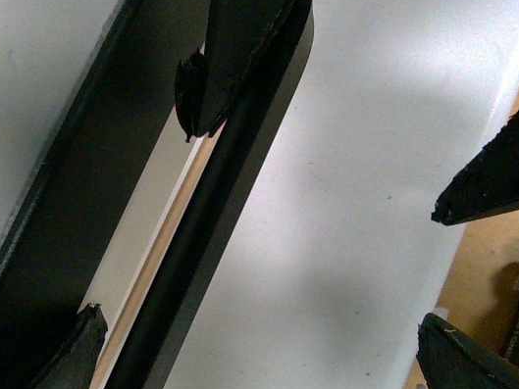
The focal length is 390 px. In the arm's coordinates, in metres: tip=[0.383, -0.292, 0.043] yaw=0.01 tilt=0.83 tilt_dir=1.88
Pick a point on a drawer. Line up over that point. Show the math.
Drawer: pixel (367, 232)
Where the gripper would land: (299, 321)
Gap right in the image ≈ 0.039 m
Gap up in the image ≈ 0.049 m
Image right, in the arm's axes = (cos(yaw), sin(yaw)) = (cos(0.01), sin(0.01)) = (1.000, 0.010)
Image up, in the arm's axes = (-sin(yaw), cos(yaw)) = (-0.010, 1.000)
Move = gap right × image right + gap up × image up = 0.039 × (1.000, 0.010) + 0.049 × (-0.010, 1.000) = (0.039, 0.049) m
New position = tip + move = (0.383, -0.292) + (0.039, 0.049) = (0.422, -0.243) m
Length of the move = √(0.039² + 0.049²) = 0.063 m
Lined up already (within 0.02 m)? 0.063 ≥ 0.02, so no
